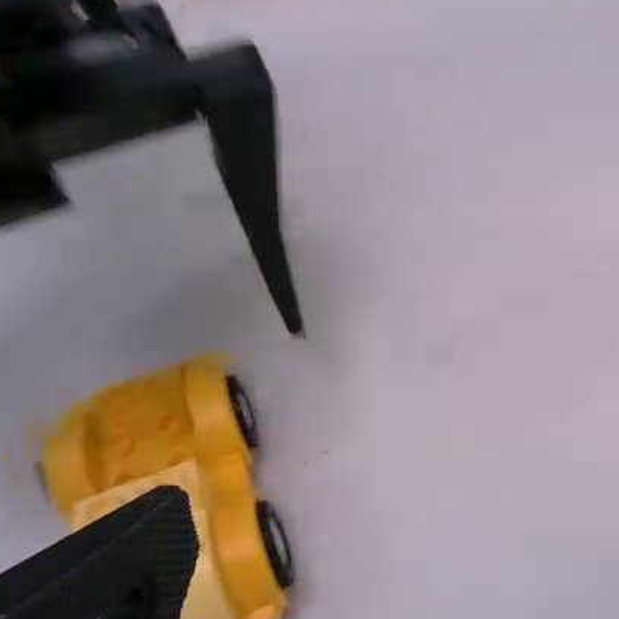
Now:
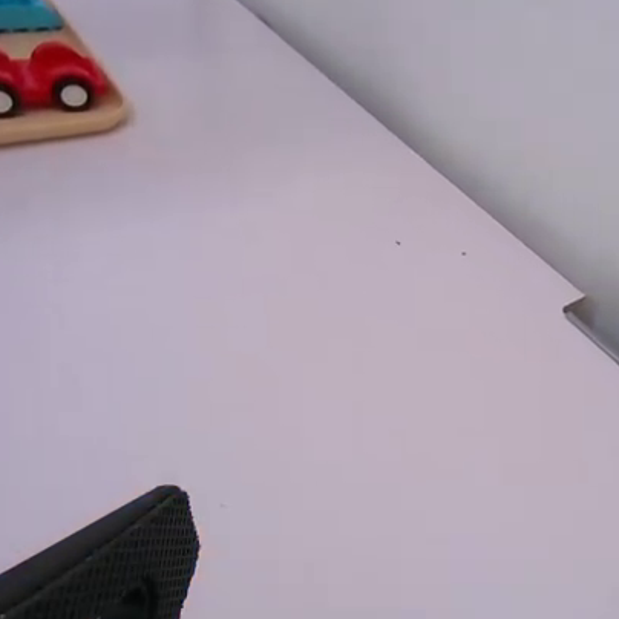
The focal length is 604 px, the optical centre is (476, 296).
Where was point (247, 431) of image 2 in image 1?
[543, 243]
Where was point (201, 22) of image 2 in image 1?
out of view
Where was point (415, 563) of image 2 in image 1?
out of view
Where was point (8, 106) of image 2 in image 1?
out of view
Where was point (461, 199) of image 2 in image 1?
out of view
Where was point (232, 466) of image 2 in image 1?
[530, 275]
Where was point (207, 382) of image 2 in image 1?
[498, 191]
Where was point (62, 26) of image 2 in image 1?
out of view
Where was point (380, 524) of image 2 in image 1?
out of view
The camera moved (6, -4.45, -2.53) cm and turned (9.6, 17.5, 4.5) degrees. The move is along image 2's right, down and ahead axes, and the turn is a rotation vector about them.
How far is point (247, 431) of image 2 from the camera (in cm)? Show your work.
Match in image 1: (543, 243)
Lens distortion: small
Without the rotation = (543, 243) rotated by (-9.6, -17.5, -4.5) degrees = (356, 347)
Disparity in x = 356 - 247 = 109 px
Pixels from centre = 356 - 476 = -120 px
Depth = (focal length * move right - pixels from centre * move ahead) / disparity = (604 * 6 - (-120) * (-2.53)) / 109 = (3624 - 303.6) / 109 = 3320.4 / 109 = 30.5 cm
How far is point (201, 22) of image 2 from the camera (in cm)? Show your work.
Match in image 1: out of view, so can't triangulate
Estimated depth ~ 65.3 cm
